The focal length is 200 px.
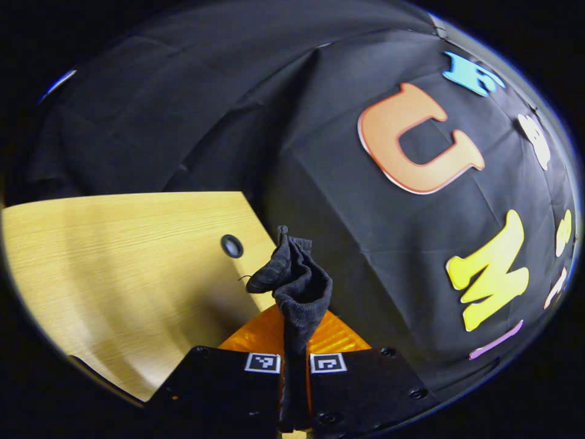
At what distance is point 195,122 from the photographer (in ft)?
1.541

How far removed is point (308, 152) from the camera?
0.454 metres

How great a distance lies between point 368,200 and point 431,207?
0.502ft

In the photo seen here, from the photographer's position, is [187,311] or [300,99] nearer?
[187,311]

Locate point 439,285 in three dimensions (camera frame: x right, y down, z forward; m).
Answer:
(0.357, 0.182, 0.348)

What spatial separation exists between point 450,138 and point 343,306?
0.578 metres

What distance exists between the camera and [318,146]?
44.4cm

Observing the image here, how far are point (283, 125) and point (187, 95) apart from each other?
0.311m

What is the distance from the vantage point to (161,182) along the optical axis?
0.555m

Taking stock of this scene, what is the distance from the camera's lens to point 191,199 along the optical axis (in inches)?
14.22

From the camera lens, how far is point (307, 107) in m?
0.439

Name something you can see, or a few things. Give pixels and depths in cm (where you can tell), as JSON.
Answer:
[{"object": "dark jeans", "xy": [294, 283]}, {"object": "wooden table", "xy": [123, 263]}, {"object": "round black grommet", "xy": [232, 246], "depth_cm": 36.2}]

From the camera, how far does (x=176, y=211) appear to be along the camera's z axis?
310 mm

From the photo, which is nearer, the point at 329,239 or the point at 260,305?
the point at 260,305

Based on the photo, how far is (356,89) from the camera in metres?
0.391

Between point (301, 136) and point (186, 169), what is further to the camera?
point (186, 169)

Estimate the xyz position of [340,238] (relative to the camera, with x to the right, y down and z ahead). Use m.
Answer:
(0.110, 0.049, 0.430)

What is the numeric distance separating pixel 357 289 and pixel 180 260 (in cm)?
39.1
